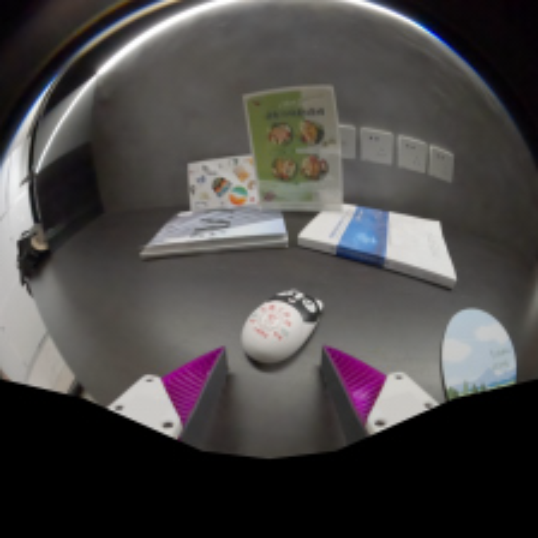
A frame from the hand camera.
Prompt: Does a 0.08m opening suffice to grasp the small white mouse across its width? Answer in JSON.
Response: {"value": true}

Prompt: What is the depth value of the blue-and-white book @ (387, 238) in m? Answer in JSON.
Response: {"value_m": 0.348}

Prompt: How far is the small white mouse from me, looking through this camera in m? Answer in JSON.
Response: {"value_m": 0.197}

